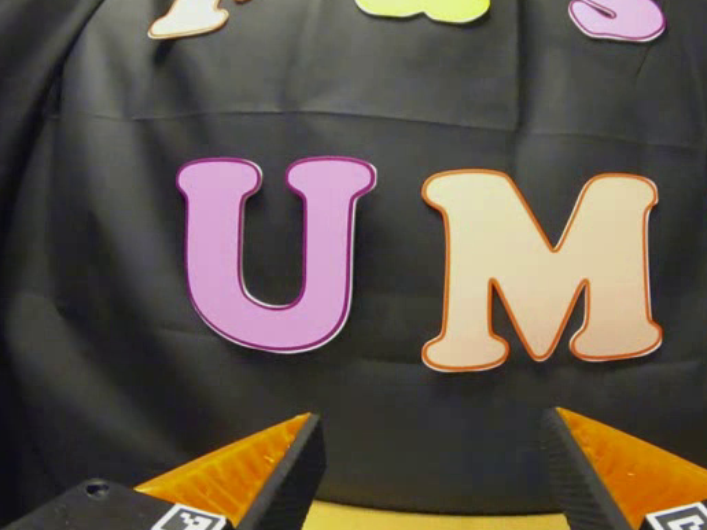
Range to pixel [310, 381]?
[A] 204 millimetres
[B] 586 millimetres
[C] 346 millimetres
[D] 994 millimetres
B
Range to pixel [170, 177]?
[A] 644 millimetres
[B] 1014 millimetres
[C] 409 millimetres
A
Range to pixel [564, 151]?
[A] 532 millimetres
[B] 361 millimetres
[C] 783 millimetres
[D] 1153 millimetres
A
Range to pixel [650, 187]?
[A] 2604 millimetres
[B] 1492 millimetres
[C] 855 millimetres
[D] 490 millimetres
D
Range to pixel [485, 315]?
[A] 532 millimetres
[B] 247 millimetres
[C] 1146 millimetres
A
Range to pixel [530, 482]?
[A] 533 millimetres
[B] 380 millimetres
A
